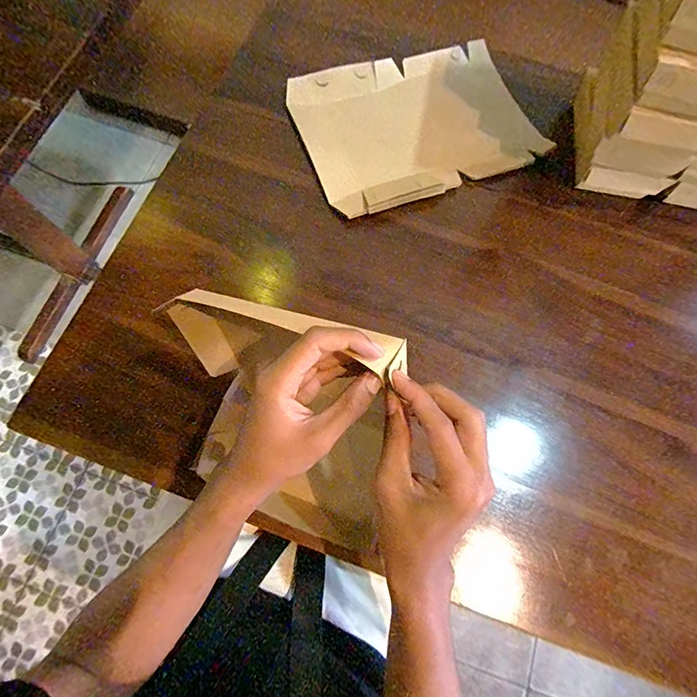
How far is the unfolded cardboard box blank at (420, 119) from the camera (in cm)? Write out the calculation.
Edges: (306, 151), (510, 92)
Real size: about 30.2 cm
Apparent size = sqrt((510 - 306)^2 + (151 - 92)^2) = 212 px
Focal length: about 410 px
Depth = focal length * real size / apparent size = 410 * 30.2 / 212 = 58.4 cm
